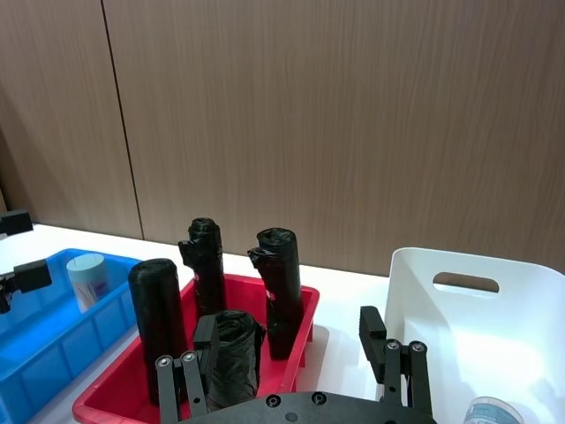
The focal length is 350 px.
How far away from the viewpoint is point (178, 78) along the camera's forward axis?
1.982ft

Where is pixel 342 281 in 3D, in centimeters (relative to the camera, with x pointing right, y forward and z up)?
(10.7, 60.6, -12.0)

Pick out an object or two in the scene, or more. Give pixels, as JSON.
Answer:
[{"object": "cotton swab tub", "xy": [491, 413]}]

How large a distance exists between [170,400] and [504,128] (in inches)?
20.94

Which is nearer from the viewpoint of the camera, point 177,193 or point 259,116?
point 259,116

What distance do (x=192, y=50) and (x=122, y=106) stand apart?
0.185 metres

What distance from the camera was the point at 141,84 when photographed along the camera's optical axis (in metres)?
0.630

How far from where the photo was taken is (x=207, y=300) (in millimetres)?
454

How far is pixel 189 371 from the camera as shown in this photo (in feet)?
0.431

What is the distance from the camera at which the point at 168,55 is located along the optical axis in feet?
1.952

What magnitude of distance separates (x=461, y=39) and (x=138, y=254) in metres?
0.664

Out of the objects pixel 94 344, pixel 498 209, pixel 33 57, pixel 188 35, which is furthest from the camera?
pixel 33 57

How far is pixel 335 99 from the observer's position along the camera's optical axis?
1.756 ft

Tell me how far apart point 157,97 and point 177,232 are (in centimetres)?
27.0

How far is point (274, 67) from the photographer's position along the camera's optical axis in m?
0.547

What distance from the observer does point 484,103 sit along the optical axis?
47.5 cm

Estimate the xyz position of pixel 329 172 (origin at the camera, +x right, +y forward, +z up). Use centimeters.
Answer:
(8.2, 58.0, 6.6)

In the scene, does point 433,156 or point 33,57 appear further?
point 33,57
